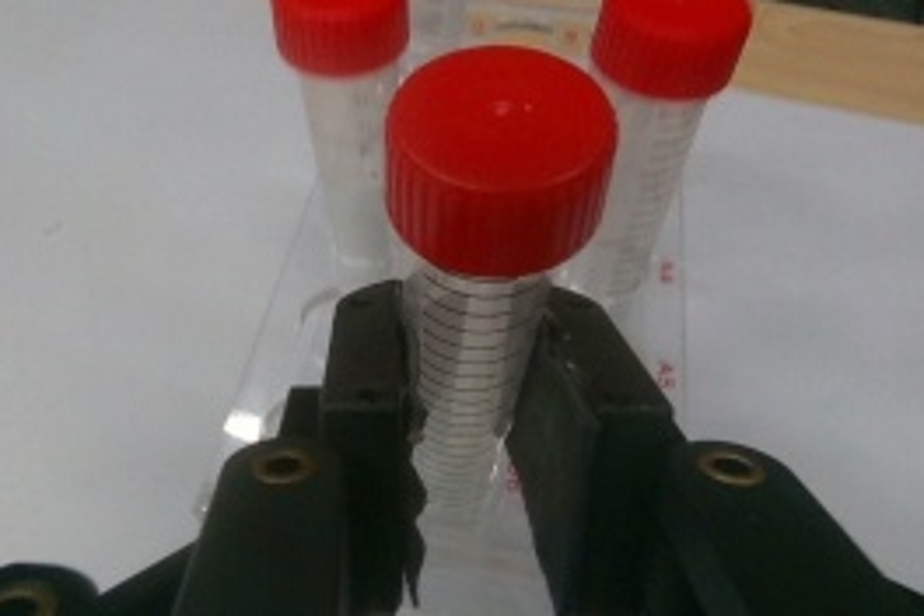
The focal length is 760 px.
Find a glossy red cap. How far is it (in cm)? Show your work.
Location: (673, 22)
Edge pixels: (604, 11), (739, 48)
Size in pixels = sqrt((739 - 604)^2 + (48 - 11)^2) = 140 px
Real size ≈ 1.9 cm
Distance = focal length * real size / size in pixels = 760 * 1.9 / 140 = 10.3 cm
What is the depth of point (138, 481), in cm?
20.3
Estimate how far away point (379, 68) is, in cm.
11.8
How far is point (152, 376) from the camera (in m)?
0.223
